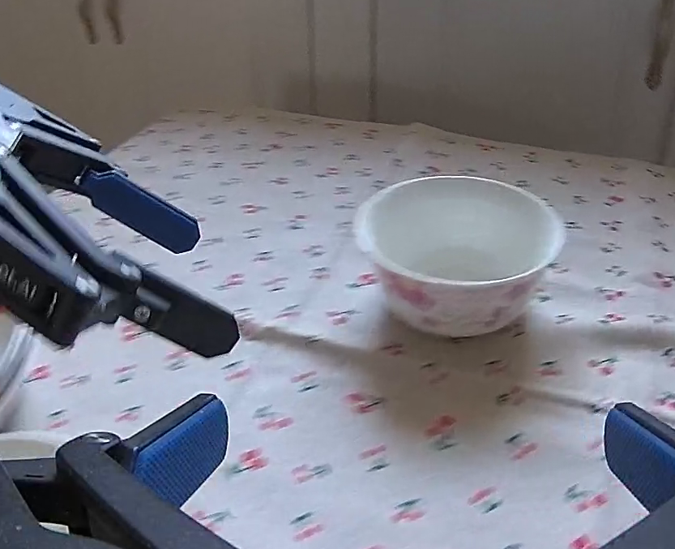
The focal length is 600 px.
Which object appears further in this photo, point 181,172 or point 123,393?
point 181,172

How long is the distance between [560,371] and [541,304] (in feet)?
0.18

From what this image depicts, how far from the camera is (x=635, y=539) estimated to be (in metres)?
0.06

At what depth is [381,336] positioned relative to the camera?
334 millimetres

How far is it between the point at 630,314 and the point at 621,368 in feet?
0.14

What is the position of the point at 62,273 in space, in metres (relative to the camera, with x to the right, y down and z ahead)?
(-0.069, 0.000, 0.139)

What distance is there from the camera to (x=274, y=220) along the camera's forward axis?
440 millimetres

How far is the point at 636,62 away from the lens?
23.96 inches

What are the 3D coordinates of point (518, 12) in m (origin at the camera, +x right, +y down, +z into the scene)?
(0.204, -0.307, 0.634)

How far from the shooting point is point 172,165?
0.53m

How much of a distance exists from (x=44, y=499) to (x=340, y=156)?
1.497 feet

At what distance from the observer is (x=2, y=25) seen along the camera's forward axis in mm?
944

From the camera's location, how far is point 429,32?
690mm

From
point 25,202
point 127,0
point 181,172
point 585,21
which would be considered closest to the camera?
point 25,202

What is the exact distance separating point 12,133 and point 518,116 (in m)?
0.64

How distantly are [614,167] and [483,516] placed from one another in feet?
1.16

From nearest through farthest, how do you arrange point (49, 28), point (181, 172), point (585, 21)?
point (181, 172), point (585, 21), point (49, 28)

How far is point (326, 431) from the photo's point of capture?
0.28 meters

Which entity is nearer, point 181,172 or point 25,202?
point 25,202

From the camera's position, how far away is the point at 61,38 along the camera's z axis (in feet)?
2.99

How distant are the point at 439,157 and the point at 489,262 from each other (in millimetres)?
168

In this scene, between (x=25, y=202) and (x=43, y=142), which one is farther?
(x=43, y=142)

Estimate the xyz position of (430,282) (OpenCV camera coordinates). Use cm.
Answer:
(4.4, 0.4, 28.4)
